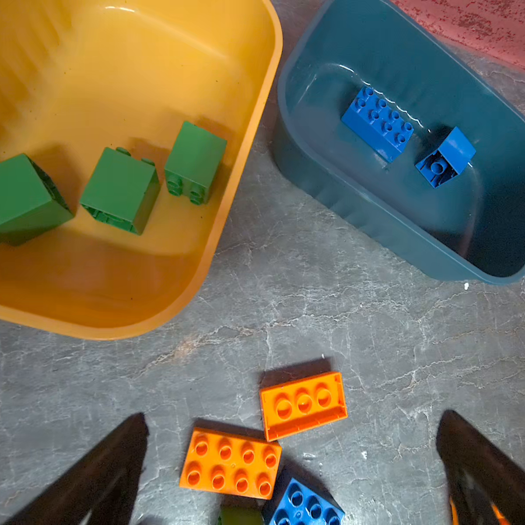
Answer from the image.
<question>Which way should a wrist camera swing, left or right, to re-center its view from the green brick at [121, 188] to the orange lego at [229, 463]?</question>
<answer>right</answer>
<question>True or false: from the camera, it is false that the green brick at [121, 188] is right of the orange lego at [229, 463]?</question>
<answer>true</answer>
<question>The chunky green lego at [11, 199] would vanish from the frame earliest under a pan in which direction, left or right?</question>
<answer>right</answer>
